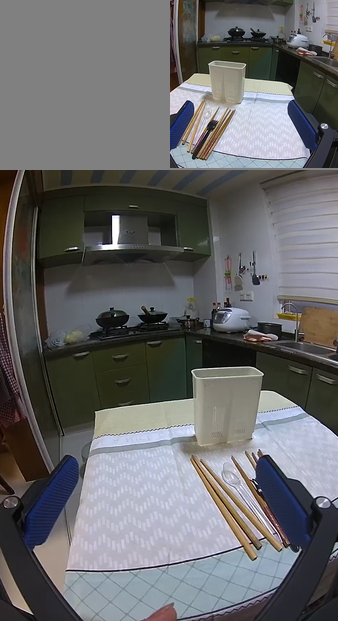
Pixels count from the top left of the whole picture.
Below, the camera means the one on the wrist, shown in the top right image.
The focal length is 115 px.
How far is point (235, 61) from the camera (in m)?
1.956
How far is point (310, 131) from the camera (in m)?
0.060
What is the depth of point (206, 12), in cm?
212.6
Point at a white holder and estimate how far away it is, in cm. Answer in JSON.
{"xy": [226, 81], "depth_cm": 44.2}
